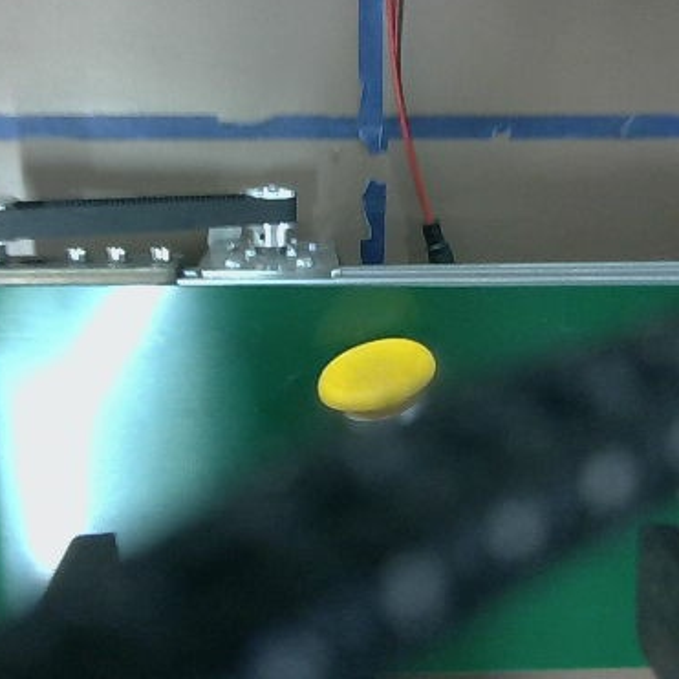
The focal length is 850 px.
Prompt: In which lateral direction, left or right, does the yellow button seen at column 377, row 377 sit relative to the gripper? Use a full sentence.
Response: Relative to my fingers, the yellow button seen at column 377, row 377 is on my right.

Prompt: Give the along-axis distance from the fingertip plane to the yellow button seen at column 377, row 377. (in centimeters) Use a full sentence.
Response: The along-axis distance from the fingertips to the yellow button seen at column 377, row 377 works out to 13.0 centimetres.

